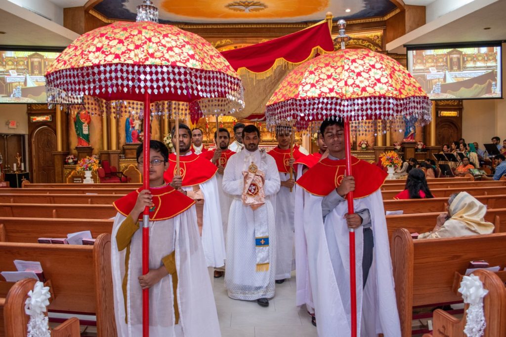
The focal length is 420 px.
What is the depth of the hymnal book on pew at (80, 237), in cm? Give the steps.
Endpoints: (66, 240), (92, 235)
Actual size ≈ 21.5 cm
Size in the image = sqrt((92 - 66)^2 + (240 - 235)^2) = 26 px
Depth = focal length * actual size / size in the image = 420 * 21.5 / 26 = 347.3 cm
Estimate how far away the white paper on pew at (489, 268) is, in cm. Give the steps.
Endpoints: (465, 272), (499, 269)
Actual size ≈ 24.8 cm
Size in the image = sqrt((499 - 465)^2 + (272 - 269)^2) = 34 px
Depth = focal length * actual size / size in the image = 420 * 24.8 / 34 = 306.4 cm
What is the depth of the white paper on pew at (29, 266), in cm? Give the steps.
Endpoints: (14, 265), (41, 267)
Actual size ≈ 18.9 cm
Size in the image = sqrt((41 - 14)^2 + (267 - 265)^2) = 27 px
Depth = focal length * actual size / size in the image = 420 * 18.9 / 27 = 294.0 cm
